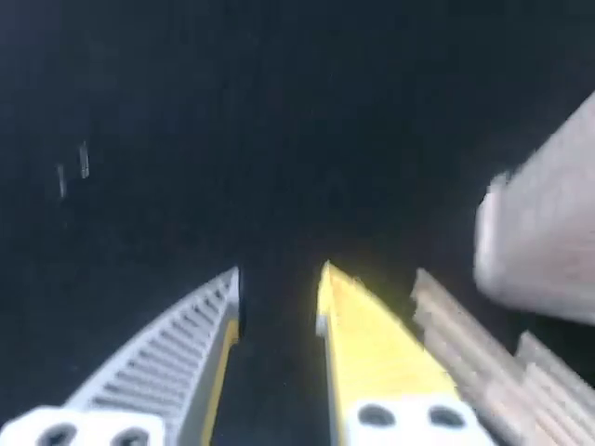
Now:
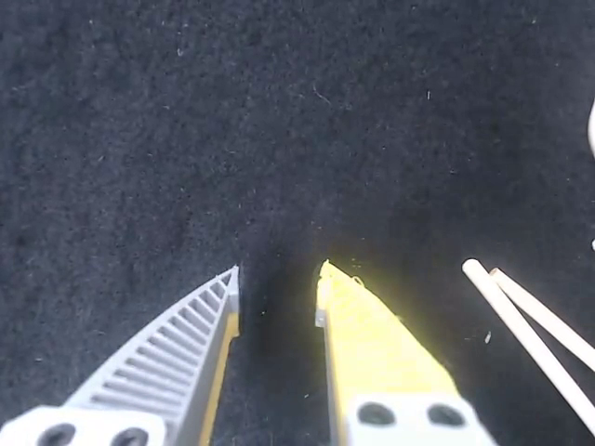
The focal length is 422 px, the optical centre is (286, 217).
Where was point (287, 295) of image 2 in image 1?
[306, 373]
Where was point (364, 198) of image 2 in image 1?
hidden
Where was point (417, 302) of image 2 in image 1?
hidden
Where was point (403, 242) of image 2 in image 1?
hidden
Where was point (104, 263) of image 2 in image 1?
hidden
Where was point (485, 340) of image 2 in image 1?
hidden
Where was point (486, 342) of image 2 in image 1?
hidden
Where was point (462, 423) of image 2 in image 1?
on the gripper
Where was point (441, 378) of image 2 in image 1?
on the gripper
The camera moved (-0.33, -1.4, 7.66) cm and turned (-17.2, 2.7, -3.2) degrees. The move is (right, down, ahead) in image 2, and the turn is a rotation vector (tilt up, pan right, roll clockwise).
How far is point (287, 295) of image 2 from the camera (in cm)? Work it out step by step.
Same point in image 1: (306, 373)
Lens distortion: small
Corrected for the turn = (306, 373) rotated by (17.2, -2.7, 3.2) degrees = (281, 240)
Shift in y = 240 - 295 = -55 px
Pixels from centre = 240 - 217 = 23 px
Depth = (focal length × move down - pixels from centre × move ahead) / shift = (422 × (-1.4) - 23 × 7.66) / (-55) = (-590.8 - 176.18) / (-55) = -766.98 / (-55) = 13.9 cm
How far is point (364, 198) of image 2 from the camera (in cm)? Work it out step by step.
Same point in image 1: hidden, so can't triangulate
Estimated depth ≈ 13.9 cm
